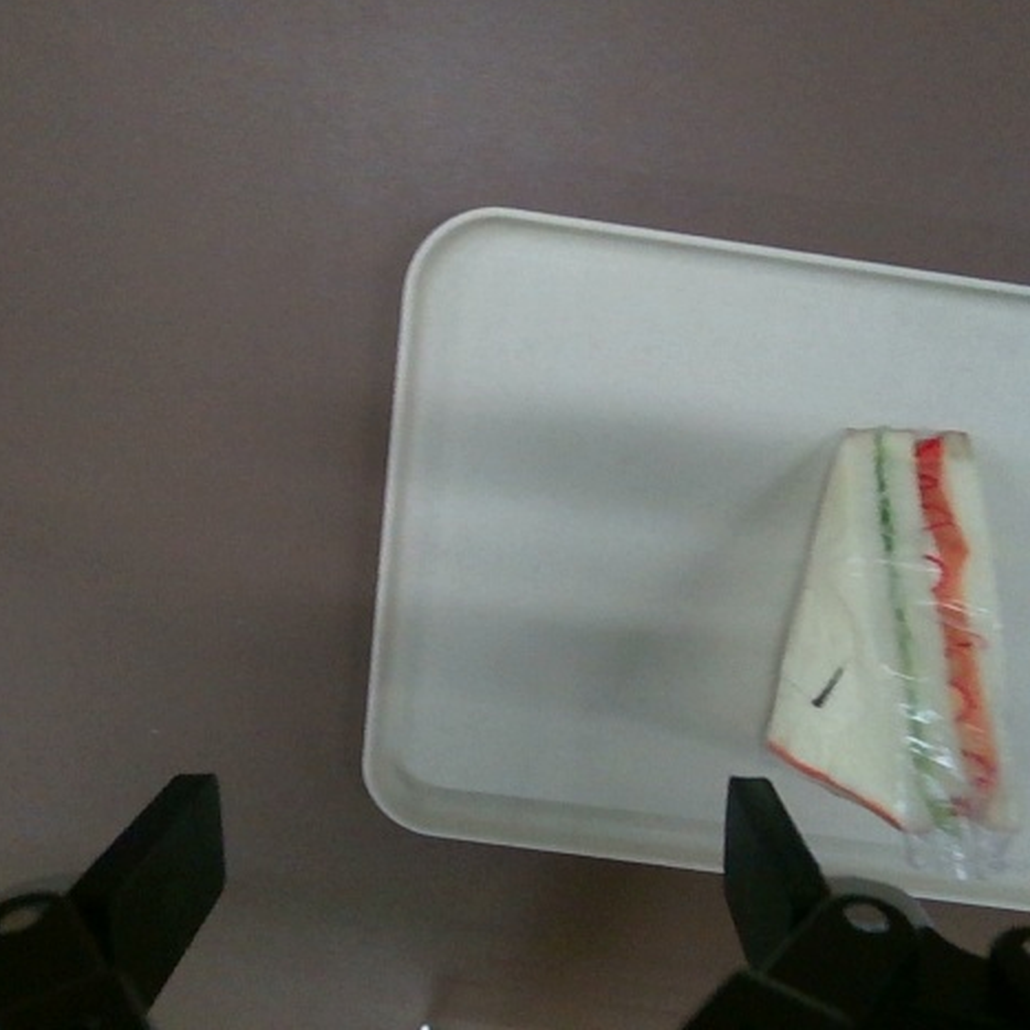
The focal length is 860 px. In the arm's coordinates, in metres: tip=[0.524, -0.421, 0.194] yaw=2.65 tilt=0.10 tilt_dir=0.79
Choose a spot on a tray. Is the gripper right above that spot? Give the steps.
Tray: pixel (583, 526)
Going straight down, the gripper lands at: (524, 517)
Error right in the image ≈ 0.023 m
Error up in the image ≈ -0.003 m
Image right, in the arm's axes = (cos(yaw), sin(yaw)) = (cos(2.65), sin(2.65)) = (-0.882, 0.472)
Image up, in the arm's axes = (-sin(yaw), cos(yaw)) = (-0.472, -0.882)
Move = error right × image right + error up × image up = 0.023 × (-0.882, 0.472) + (-0.003) × (-0.472, -0.882) = (-0.019, 0.014) m
New position = tip + move = (0.524, -0.421) + (-0.019, 0.014) = (0.505, -0.407) m
Distance to move = √((-0.019)² + 0.014²) = 0.024 m
Lined up (within 0.02 m)? 0.024 ≥ 0.02, so no
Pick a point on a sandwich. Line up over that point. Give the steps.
Sandwich: pixel (903, 636)
Going straight down, the gripper lands at: (524, 517)
Error right in the image ≈ 0.130 m
Error up in the image ≈ -0.024 m
Image right, in the arm's axes = (cos(yaw), sin(yaw)) = (cos(2.65), sin(2.65)) = (-0.882, 0.472)
Image up, in the arm's axes = (-sin(yaw), cos(yaw)) = (-0.472, -0.882)
Move = error right × image right + error up × image up = 0.130 × (-0.882, 0.472) + (-0.024) × (-0.472, -0.882) = (-0.103, 0.083) m
New position = tip + move = (0.524, -0.421) + (-0.103, 0.083) = (0.421, -0.338) m
Distance to move = √((-0.103)² + 0.083²) = 0.132 m
Lined up to begin with (within 0.02 m)? 0.132 ≥ 0.02, so no
